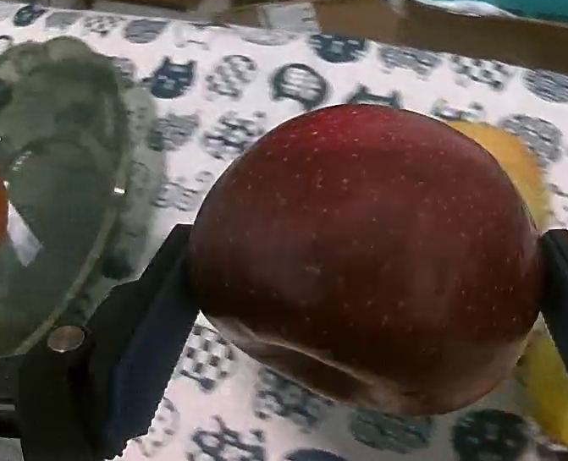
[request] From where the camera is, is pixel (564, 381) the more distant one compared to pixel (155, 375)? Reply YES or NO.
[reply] YES
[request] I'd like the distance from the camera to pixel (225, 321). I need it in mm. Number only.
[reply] 107
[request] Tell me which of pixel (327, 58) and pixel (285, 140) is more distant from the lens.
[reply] pixel (327, 58)
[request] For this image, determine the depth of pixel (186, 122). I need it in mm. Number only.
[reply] 335
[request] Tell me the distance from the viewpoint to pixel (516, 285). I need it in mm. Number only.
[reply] 93
